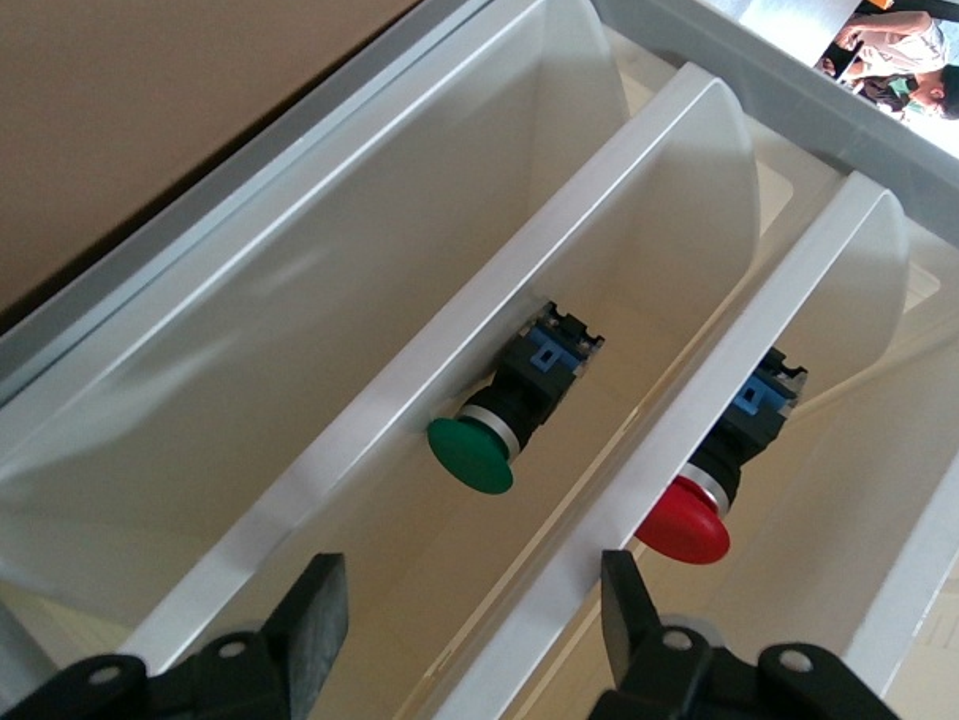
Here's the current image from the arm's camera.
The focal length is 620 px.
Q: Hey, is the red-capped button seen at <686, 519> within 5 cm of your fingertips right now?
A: Nope.
